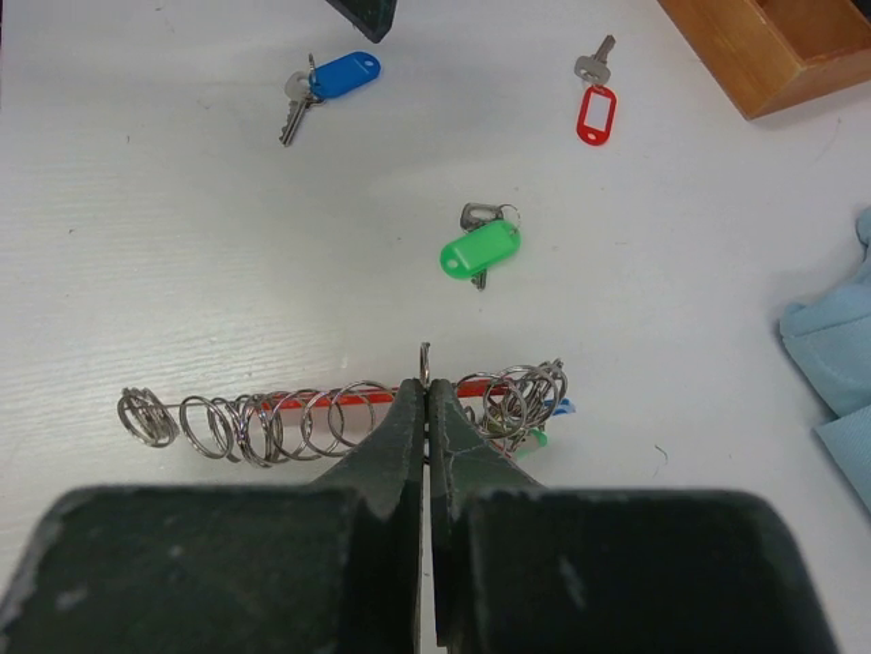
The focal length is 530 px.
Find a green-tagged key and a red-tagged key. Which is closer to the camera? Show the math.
Green-tagged key: pixel (491, 244), depth ≈ 28.5 cm
Red-tagged key: pixel (600, 101), depth ≈ 34.9 cm
Depths: 28.5 < 34.9
Closer: green-tagged key
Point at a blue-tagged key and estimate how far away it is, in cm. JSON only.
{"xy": [336, 78], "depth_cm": 30.7}
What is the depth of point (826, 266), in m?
0.342
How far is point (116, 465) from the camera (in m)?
0.221
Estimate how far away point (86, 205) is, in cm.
25.6
